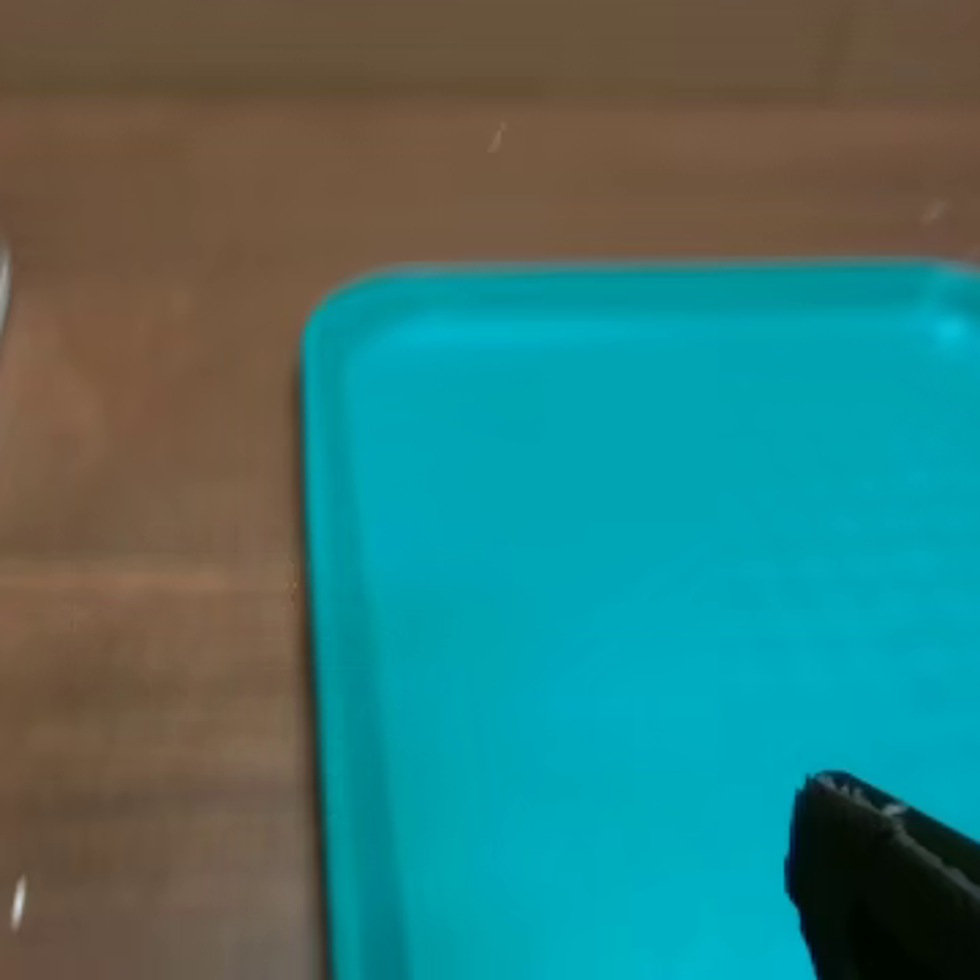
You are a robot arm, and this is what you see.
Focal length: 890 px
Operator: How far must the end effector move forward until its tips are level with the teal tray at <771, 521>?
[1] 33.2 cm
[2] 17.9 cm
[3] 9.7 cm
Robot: [2]
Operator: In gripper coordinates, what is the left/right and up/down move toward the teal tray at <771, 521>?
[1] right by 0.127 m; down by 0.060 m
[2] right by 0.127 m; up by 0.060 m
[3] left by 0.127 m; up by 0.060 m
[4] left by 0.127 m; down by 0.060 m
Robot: [1]
